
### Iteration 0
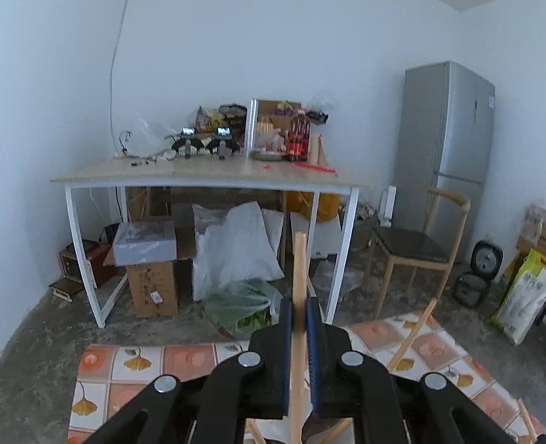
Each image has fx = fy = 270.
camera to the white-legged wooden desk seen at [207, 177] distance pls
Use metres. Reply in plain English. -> It's about 0.8 m away.

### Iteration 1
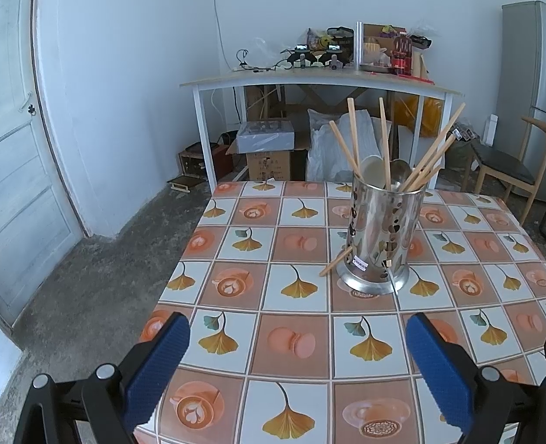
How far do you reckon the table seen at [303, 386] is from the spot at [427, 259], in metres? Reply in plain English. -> Roughly 0.3 m in a straight line.
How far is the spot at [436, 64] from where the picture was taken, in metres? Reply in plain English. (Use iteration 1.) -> Roughly 1.6 m from the viewpoint.
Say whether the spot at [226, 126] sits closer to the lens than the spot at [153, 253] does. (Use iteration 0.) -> no
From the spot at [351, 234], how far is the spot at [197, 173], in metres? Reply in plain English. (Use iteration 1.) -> Around 1.7 m.
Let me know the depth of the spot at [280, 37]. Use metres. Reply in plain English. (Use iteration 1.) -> Roughly 1.9 m.
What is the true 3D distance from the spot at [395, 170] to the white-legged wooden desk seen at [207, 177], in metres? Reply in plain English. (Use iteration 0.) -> It comes to 1.9 m.
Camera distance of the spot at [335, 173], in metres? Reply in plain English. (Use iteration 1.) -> Close to 1.5 m.
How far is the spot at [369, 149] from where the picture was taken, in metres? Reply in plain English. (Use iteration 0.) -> It's 2.1 m away.
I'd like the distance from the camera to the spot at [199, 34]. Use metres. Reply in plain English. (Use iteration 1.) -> Somewhere near 1.8 m.
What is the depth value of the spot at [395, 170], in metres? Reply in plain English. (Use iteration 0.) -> Approximately 2.2 m.
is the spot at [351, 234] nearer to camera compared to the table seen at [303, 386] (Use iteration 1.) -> no
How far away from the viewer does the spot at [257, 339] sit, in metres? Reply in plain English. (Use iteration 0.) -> 0.1 m.
